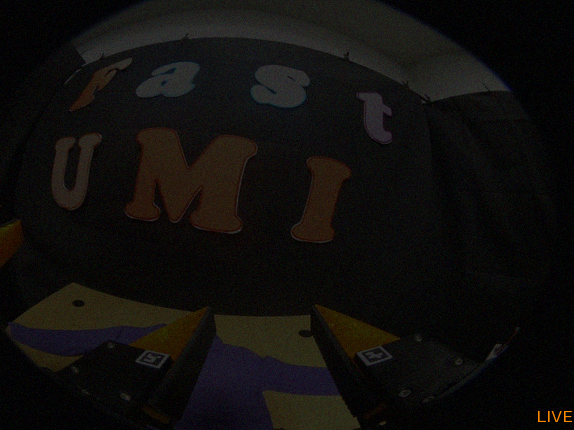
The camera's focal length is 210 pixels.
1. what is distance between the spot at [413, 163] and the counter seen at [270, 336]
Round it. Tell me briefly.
Approximately 0.95m.
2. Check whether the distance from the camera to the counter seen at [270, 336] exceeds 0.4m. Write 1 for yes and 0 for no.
1
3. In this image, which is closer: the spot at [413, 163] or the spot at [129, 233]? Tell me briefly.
The spot at [129, 233] is nearer the lens.
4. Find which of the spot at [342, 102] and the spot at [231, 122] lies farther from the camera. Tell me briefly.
The spot at [342, 102], I'd say.
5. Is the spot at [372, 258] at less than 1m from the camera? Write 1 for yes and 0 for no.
1
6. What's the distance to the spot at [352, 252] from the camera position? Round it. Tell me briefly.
That's 0.69m.
